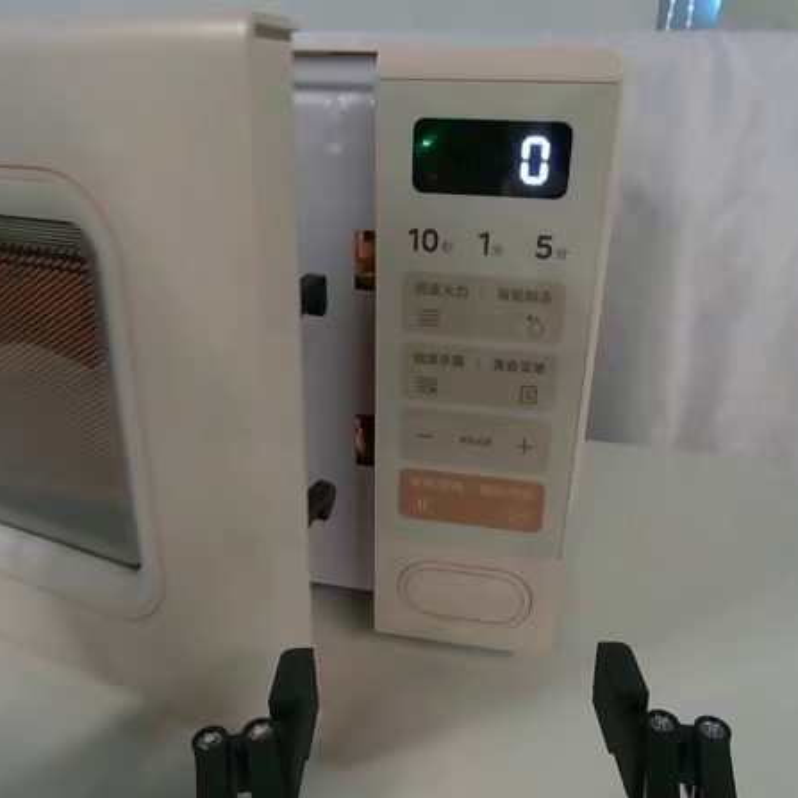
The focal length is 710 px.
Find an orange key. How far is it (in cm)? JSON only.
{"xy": [468, 498], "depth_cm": 28.5}
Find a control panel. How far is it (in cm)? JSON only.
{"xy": [486, 357], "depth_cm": 26.1}
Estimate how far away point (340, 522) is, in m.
0.327
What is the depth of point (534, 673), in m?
0.321
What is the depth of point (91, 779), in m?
0.262
